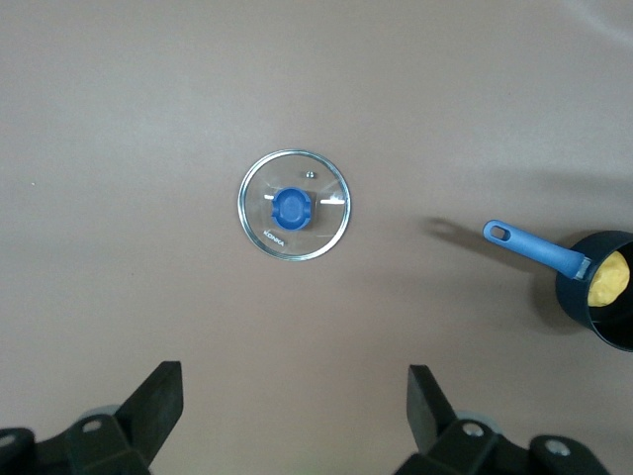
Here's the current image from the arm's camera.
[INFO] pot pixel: 578,307
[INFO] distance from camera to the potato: 22 in.
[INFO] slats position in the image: Slats not visible.
